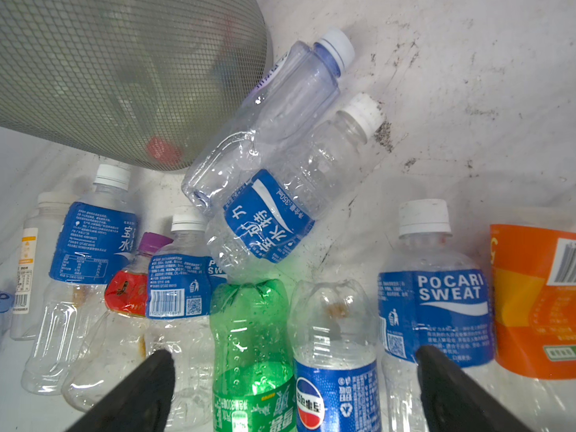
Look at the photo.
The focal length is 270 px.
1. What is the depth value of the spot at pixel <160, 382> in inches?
3
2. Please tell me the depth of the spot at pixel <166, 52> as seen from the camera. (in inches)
7
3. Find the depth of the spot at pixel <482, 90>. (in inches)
8
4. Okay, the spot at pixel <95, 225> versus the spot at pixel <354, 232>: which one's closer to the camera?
spot at pixel <354, 232>
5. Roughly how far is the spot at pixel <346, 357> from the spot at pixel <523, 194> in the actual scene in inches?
7
